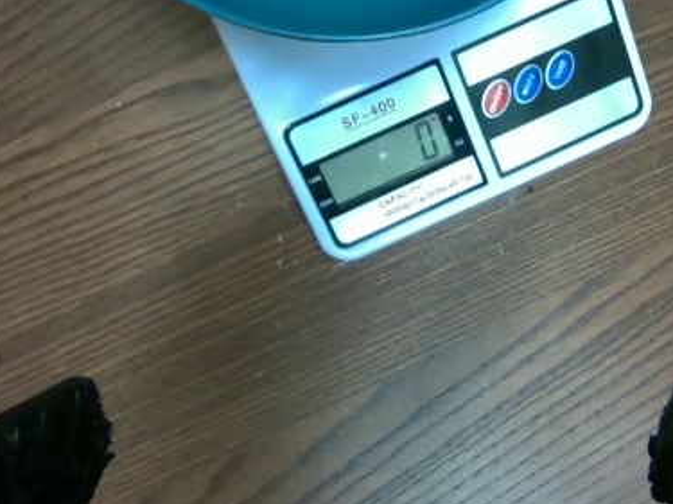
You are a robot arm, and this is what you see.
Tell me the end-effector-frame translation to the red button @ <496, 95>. right 42 mm, up 9 mm, forward 160 mm
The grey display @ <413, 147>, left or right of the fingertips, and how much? right 8 mm
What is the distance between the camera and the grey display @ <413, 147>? 235 mm
